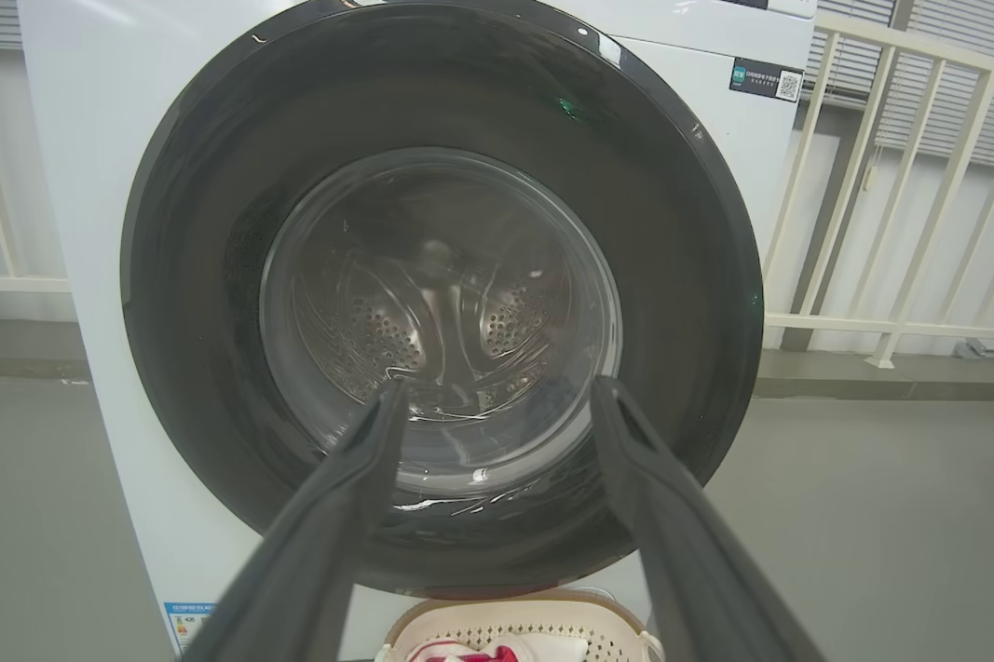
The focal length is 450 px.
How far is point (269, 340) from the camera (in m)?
0.406
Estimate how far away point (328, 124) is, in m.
0.317
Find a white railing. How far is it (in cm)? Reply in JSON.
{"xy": [893, 41], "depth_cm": 113.2}
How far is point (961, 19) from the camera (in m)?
1.235
